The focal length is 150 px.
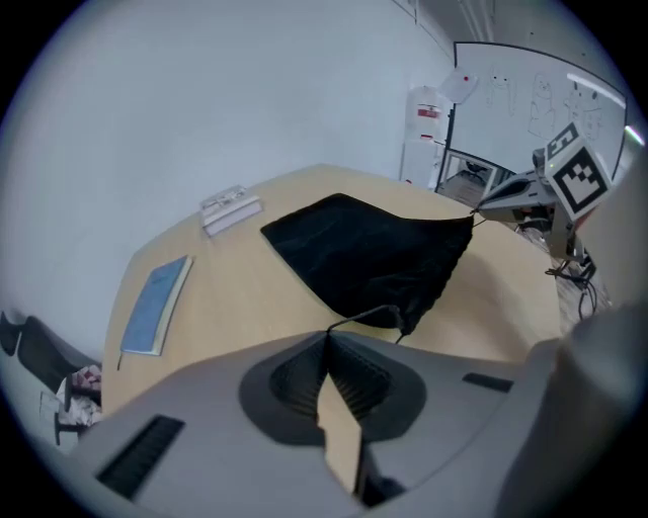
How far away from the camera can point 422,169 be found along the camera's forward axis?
1.056 m

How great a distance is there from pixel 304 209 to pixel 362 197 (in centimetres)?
16.1

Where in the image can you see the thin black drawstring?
(365, 315)

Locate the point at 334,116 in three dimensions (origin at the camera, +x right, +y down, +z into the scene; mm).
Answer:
(50, -724, 608)

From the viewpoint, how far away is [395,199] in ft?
1.196

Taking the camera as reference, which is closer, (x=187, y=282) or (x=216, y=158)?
(x=187, y=282)

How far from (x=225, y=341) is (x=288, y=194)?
41.7cm

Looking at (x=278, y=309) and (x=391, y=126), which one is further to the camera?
(x=391, y=126)

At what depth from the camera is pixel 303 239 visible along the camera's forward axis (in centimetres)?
27.2

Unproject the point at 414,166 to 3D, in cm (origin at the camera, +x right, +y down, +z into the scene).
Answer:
(77.5, -80.3, 108.9)

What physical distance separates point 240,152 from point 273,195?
0.262m

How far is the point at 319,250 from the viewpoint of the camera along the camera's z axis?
0.246 meters

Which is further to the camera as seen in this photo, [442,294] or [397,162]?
[397,162]

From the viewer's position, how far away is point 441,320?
0.150m

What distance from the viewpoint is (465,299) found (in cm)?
16.1

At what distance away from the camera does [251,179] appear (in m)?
0.555

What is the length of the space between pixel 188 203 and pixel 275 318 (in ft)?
1.927

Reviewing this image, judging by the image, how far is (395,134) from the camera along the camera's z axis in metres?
0.927

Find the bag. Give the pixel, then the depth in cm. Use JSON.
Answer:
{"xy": [370, 254], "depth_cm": 22.8}
